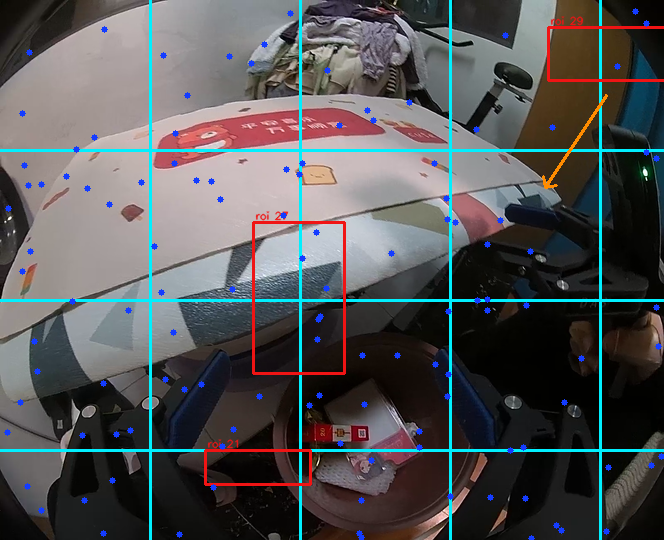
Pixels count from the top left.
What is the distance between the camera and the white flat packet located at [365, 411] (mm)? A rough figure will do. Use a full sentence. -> The depth at the white flat packet located at [365, 411] is 371 mm.
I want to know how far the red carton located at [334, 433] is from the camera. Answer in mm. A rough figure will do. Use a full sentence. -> The red carton located at [334, 433] appears at a camera distance of 287 mm.
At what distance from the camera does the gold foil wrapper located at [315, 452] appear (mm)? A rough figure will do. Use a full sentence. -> The depth of the gold foil wrapper located at [315, 452] is 338 mm.
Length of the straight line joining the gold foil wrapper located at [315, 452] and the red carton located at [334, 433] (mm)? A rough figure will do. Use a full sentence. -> The distance from the gold foil wrapper located at [315, 452] to the red carton located at [334, 433] is 99 mm.
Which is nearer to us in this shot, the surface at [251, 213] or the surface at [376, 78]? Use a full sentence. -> Depth-wise, of the surface at [251, 213] and the surface at [376, 78], the nearer is the surface at [251, 213].
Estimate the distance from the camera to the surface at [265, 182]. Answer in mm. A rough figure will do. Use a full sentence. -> Along the camera's viewing axis, the surface at [265, 182] is 242 mm out.
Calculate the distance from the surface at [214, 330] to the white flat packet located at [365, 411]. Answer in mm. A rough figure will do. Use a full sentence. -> The estimated distance from the white flat packet located at [365, 411] to the surface at [214, 330] is 316 mm.
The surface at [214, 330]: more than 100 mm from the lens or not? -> yes
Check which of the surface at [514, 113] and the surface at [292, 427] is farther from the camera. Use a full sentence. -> Comparing the surface at [514, 113] with the surface at [292, 427], the object at greater depth is the surface at [514, 113].
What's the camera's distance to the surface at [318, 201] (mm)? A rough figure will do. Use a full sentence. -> Relative to the camera, the surface at [318, 201] sits at a depth of 229 mm.
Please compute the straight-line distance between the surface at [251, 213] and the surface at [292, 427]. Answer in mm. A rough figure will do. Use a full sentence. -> The real-world distance between the surface at [251, 213] and the surface at [292, 427] is approximately 250 mm.
